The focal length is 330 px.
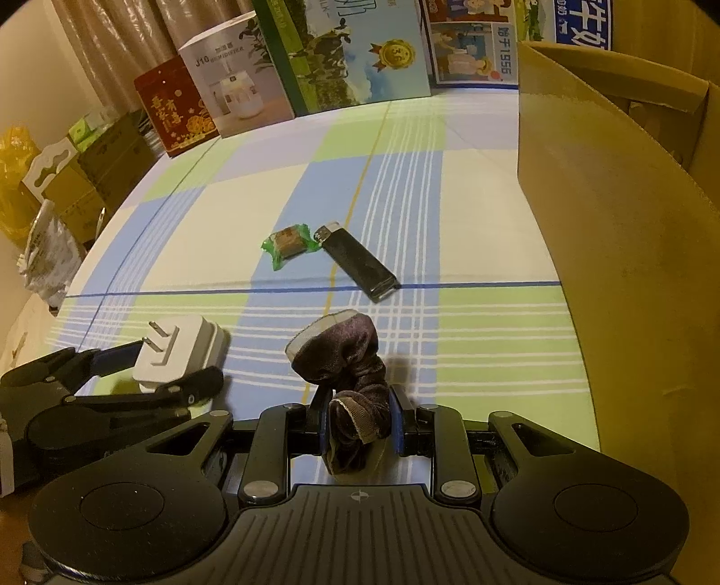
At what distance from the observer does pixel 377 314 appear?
0.721 feet

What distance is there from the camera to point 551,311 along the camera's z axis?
0.623ft

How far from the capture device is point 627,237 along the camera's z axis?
10.1cm

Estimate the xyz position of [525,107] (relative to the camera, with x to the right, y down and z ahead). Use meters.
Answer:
(0.120, -0.147, 0.188)

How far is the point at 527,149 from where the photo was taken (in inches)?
8.37

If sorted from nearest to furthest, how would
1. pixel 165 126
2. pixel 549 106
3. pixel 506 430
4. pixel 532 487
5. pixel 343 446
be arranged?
1. pixel 532 487
2. pixel 506 430
3. pixel 343 446
4. pixel 549 106
5. pixel 165 126

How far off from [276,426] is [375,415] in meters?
0.046

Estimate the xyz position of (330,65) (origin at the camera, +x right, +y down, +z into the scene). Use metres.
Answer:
(-0.039, -0.336, 0.372)

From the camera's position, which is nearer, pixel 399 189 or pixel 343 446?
pixel 343 446

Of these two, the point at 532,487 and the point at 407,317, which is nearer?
the point at 532,487

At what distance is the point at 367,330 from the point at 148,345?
0.571 feet

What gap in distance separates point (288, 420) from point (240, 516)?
0.043 metres

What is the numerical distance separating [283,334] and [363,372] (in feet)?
0.345

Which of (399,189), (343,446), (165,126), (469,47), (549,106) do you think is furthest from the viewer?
(165,126)

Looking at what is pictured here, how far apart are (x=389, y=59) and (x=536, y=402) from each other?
43.7cm

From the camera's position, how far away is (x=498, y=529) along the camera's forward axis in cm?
4.5

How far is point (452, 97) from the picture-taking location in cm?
38.8

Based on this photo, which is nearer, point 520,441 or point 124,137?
point 520,441

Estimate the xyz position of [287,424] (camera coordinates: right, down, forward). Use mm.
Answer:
(-20, 31, 88)

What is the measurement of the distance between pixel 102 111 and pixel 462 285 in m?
1.525

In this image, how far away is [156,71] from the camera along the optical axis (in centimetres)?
36.3

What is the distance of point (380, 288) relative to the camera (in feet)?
0.730

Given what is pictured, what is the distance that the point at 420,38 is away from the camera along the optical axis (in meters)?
0.327
